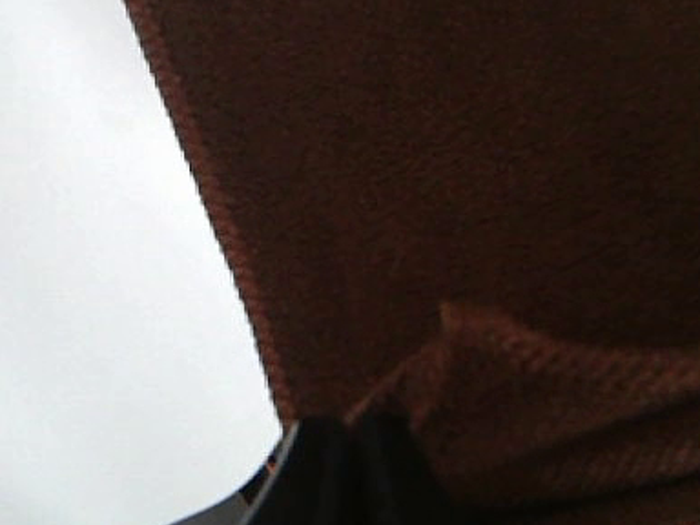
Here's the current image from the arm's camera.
Along the viewing direction, how far away is the surface at (221, 352)? In cm, please. Say it as you would aloud.
twenty-seven centimetres
ok so the surface at (51, 141) and the surface at (248, 431), which one is further away from the camera in this shot
the surface at (248, 431)
How far apart, point to point, are the surface at (51, 141) and the surface at (106, 471)? In cm, please. Say it as you would aloud.
eleven centimetres
Compute the norm of the vector from the surface at (221, 352) to the surface at (248, 431). In cm, please. Say it as you would aloud.
three centimetres
So which is further, the surface at (270, 485) or the surface at (62, 64)?
the surface at (62, 64)
I want to know how far the surface at (64, 170) is from the camera. In cm, please. Say it as you would aloud.
twenty-five centimetres
